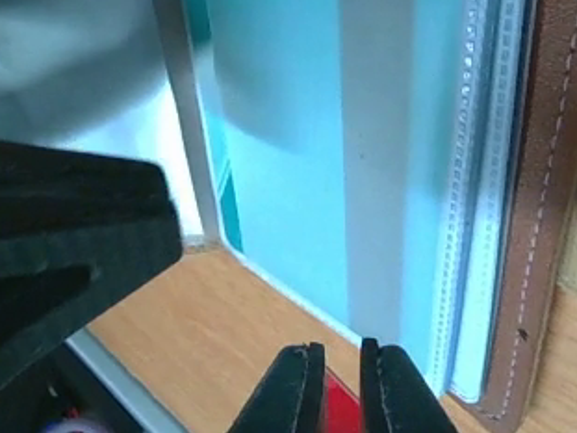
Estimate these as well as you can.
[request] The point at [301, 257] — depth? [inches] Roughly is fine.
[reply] 6
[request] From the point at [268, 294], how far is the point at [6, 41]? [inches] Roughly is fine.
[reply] 4
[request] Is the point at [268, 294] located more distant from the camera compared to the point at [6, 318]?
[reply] Yep.
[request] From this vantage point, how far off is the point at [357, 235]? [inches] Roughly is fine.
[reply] 5
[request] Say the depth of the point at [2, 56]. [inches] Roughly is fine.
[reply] 5
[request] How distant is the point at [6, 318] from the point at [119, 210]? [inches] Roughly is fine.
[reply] 1
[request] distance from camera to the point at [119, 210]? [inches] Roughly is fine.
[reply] 4
